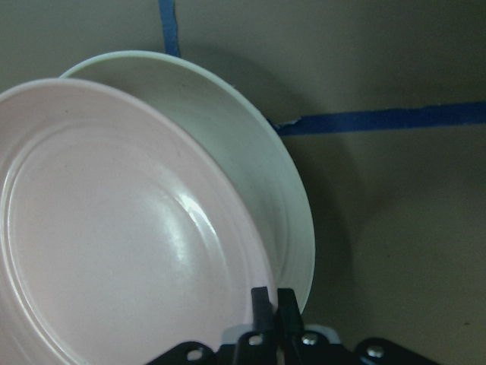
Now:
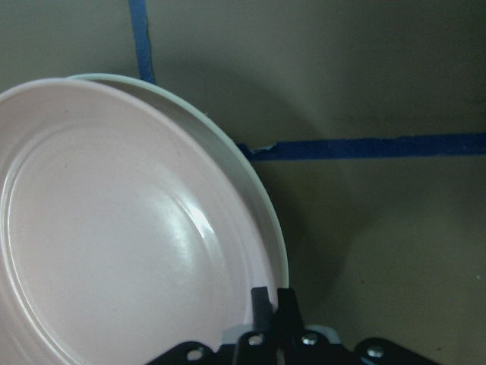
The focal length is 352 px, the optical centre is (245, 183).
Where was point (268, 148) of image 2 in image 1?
[293, 123]
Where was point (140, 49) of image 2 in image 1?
[166, 29]
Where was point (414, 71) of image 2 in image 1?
[440, 40]
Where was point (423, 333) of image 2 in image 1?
[450, 307]
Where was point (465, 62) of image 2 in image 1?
out of view
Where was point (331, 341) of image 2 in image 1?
on the gripper
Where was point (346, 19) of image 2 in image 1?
out of view
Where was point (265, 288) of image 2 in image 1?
on the gripper
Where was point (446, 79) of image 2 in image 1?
[473, 46]
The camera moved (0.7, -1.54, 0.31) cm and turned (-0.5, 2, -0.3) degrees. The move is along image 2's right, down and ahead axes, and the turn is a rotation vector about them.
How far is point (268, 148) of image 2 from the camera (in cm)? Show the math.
In image 1: (293, 123)
Lens distortion: small
With the camera's turn undone = (293, 123) rotated by (0.5, -2, 0.3) degrees = (281, 120)
Parallax in y = 120 - 148 = -28 px
Pixels from centre = 120 - 183 = -63 px
Depth = (focal length × move down - pixels from centre × move ahead) / parallax = (352 × (-1.54) - (-63) × 0.31) / (-28) = (-542.08 - (-19.53)) / (-28) = -522.55 / (-28) = 18.7 cm
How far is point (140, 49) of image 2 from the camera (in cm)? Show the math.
In image 1: (166, 29)
Lens distortion: small
With the camera's turn undone = (166, 29) rotated by (0.5, -2, 0.3) degrees = (153, 24)
Parallax in y = 24 - 49 = -25 px
Pixels from centre = 24 - 183 = -159 px
Depth = (focal length × move down - pixels from centre × move ahead) / parallax = (352 × (-1.54) - (-159) × 0.31) / (-25) = (-542.08 - (-49.29)) / (-25) = -492.79 / (-25) = 19.7 cm
